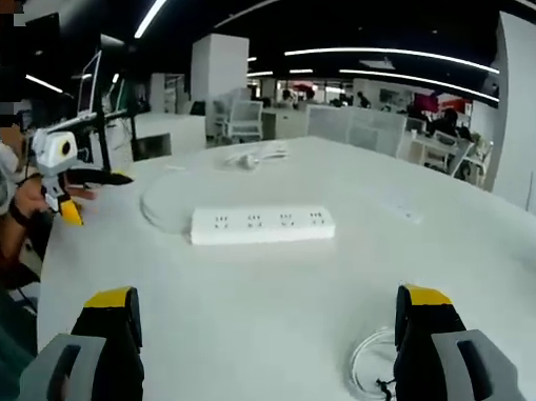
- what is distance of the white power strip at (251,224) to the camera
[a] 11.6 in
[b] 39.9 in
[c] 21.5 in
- a
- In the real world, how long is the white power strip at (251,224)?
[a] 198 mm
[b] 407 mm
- a
